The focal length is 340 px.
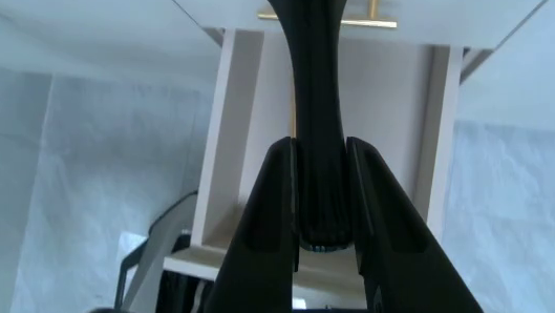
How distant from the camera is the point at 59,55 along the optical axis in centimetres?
66.9

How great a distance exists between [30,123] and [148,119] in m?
0.397

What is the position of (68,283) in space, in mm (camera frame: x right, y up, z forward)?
(-747, -455, 1249)

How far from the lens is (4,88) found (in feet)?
3.566

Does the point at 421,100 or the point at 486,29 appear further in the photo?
the point at 421,100

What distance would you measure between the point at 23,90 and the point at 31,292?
0.730m

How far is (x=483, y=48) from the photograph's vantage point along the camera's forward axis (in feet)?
1.230

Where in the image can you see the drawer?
(423, 148)

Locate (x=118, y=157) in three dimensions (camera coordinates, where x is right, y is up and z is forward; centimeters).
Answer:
(-54.7, -0.2, 120.0)

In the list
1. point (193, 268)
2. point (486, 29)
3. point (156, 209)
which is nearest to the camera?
point (486, 29)

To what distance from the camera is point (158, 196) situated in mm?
1172

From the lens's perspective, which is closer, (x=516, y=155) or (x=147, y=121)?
(x=516, y=155)

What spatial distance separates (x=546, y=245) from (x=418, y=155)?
0.580 meters

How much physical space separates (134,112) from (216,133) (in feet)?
2.486

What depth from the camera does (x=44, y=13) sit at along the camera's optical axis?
442 millimetres

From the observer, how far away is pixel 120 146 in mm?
1197

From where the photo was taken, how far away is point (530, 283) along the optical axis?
867 millimetres

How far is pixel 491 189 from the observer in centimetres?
88.7
